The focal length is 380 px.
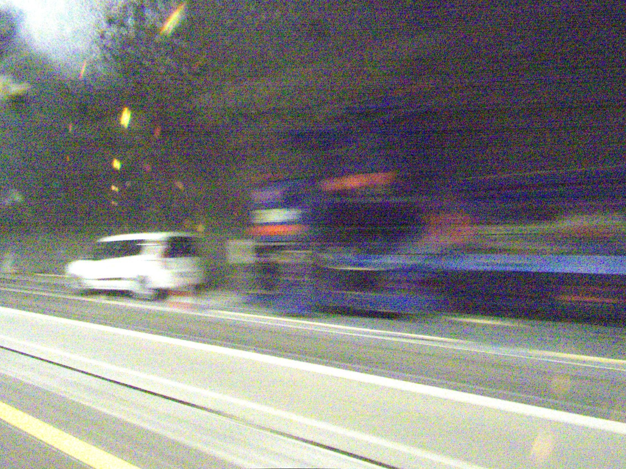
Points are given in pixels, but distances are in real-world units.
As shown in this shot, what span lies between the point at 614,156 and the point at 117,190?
16.0m

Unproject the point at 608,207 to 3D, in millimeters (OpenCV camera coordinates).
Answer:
(4923, -435, 6693)

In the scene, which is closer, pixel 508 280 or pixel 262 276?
pixel 508 280

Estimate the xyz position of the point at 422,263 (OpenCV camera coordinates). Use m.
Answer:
(2.07, 0.54, 7.42)

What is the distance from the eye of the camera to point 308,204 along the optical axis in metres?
8.67

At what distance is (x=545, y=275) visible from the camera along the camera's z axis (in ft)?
21.5

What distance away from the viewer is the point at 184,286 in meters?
10.7

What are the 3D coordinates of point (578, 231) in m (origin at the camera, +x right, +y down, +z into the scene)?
(4.48, -0.05, 6.74)

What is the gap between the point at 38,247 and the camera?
64.9 feet

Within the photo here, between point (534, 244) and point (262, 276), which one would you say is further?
point (262, 276)

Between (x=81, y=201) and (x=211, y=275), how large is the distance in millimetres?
8308

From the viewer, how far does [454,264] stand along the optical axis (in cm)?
722

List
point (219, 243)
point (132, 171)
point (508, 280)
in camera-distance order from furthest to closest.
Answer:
point (132, 171)
point (219, 243)
point (508, 280)

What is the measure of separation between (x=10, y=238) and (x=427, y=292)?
2387cm

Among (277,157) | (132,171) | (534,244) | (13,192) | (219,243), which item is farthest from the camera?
(13,192)

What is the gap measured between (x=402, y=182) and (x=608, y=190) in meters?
3.63

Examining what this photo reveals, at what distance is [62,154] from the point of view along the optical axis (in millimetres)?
15623

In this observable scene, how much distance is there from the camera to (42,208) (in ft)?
62.2

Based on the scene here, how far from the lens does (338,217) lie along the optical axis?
986 centimetres

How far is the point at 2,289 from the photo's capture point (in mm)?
12579

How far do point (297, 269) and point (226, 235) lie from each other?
19.8 feet

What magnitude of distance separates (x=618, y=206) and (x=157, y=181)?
13648mm

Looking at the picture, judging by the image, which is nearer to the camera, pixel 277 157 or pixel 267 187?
pixel 267 187
